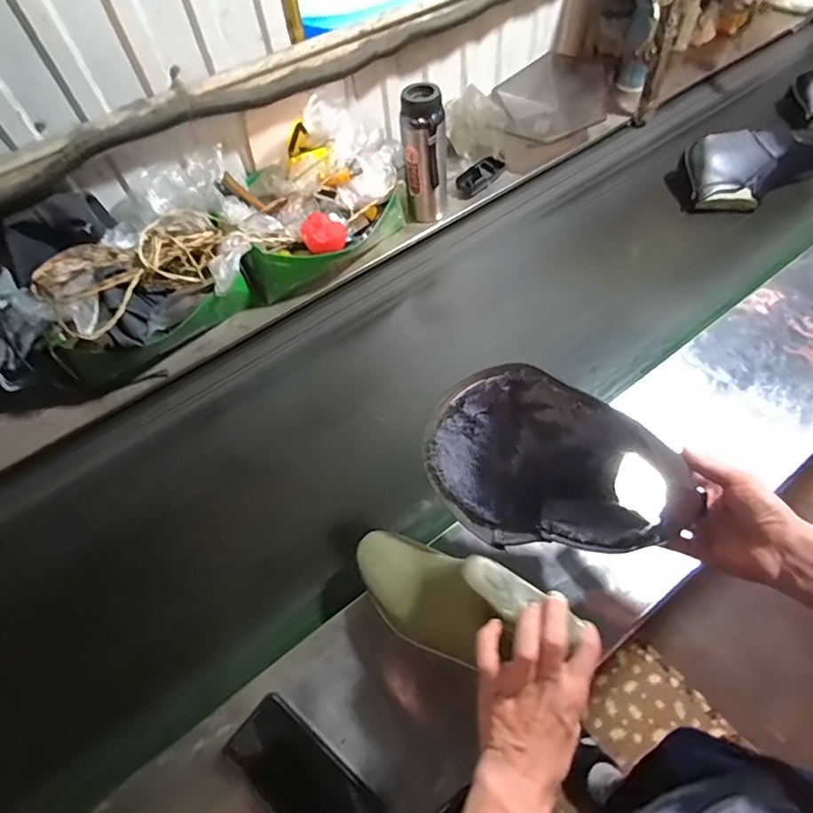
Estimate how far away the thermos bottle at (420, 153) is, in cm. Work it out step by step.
Opposite edges: (419, 82), (429, 223)
Real size ≈ 24.7 cm
Size in the image = sqrt((429 - 419)^2 + (223 - 82)^2) = 141 px
Focal length ≈ 510 px
Distance = focal length * real size / size in the image = 510 * 24.7 / 141 = 89.3 cm
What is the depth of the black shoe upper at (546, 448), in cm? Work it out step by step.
Opposite edges: (444, 399), (691, 526)
Real size ≈ 28.8 cm
Size in the image = sqrt((691 - 444)^2 + (526 - 399)^2) = 278 px
Distance = focal length * real size / size in the image = 510 * 28.8 / 278 = 52.8 cm
